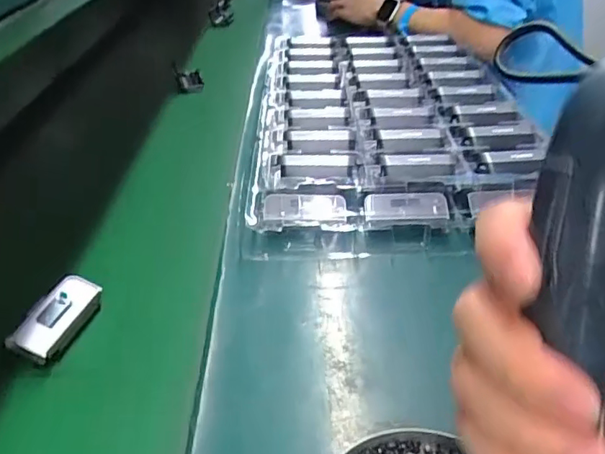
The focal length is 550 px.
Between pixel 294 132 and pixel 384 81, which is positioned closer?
pixel 294 132

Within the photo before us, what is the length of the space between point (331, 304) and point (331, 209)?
0.10 m

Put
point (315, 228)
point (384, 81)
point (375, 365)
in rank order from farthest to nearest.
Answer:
point (384, 81) > point (315, 228) > point (375, 365)

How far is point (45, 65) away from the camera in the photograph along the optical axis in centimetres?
106.8

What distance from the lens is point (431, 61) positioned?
0.76 meters

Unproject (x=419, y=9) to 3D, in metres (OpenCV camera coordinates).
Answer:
(0.200, -0.371, 0.945)

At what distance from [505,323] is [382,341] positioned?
0.21 m

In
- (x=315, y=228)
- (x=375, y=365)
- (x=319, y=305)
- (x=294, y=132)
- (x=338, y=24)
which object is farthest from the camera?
(x=338, y=24)

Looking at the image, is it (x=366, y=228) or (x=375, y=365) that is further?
(x=366, y=228)

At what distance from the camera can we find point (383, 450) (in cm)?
30.8

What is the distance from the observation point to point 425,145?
0.55 meters

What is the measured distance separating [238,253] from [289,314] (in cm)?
9.1

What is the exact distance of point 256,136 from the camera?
69.8 cm

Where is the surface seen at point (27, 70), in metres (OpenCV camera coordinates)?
(-0.516, -0.293, 1.038)

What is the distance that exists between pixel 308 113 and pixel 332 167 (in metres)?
0.13

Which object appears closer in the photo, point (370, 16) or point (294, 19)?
point (370, 16)

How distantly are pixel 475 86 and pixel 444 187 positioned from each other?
23.2 centimetres

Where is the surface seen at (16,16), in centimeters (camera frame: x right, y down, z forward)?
(-58.4, -43.0, 113.1)

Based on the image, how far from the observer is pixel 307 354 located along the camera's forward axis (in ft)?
1.28

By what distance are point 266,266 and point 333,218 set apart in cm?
7.4

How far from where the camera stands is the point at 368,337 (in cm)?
39.6

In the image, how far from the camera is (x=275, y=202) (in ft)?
1.66

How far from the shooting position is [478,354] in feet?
0.66
